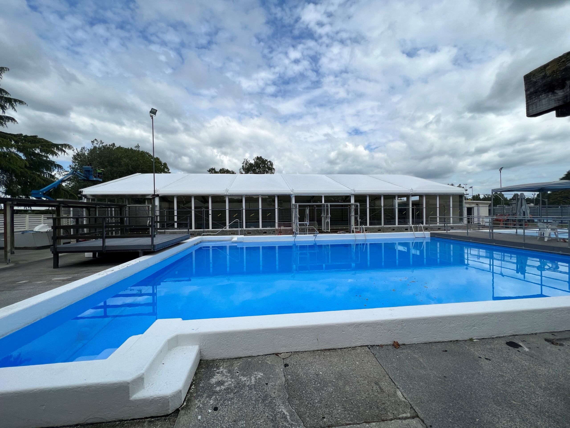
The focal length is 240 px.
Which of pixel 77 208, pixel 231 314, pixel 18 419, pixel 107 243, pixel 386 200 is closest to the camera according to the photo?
pixel 18 419

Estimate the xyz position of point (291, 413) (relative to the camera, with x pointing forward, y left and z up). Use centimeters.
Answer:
(141, -4, -115)

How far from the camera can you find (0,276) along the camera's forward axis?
5207mm

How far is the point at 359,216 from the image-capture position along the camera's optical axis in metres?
13.3

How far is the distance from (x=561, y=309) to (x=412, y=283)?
2935 millimetres

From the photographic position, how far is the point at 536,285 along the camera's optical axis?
189 inches

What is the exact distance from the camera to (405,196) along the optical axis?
53.4ft

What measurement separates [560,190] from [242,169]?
31225 millimetres

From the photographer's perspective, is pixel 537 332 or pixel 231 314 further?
pixel 231 314

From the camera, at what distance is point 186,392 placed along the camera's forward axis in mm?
1550

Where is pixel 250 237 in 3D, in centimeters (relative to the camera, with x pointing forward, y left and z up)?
(1140, 162, -109)

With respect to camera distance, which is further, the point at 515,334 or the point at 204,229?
the point at 204,229

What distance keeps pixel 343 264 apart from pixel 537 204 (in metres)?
20.2

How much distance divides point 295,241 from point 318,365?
950 cm

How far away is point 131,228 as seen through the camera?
30.6 ft

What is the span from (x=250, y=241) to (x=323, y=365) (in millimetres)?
9697

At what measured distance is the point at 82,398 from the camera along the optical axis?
133cm

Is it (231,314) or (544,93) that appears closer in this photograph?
(544,93)

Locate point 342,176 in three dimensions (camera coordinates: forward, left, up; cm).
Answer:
(1786, -418, 273)

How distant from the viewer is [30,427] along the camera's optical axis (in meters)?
1.32

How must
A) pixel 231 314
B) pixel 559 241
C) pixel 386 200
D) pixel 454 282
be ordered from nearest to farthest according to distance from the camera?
pixel 231 314 → pixel 454 282 → pixel 559 241 → pixel 386 200

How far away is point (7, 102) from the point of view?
1600cm

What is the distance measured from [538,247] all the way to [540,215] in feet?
18.1
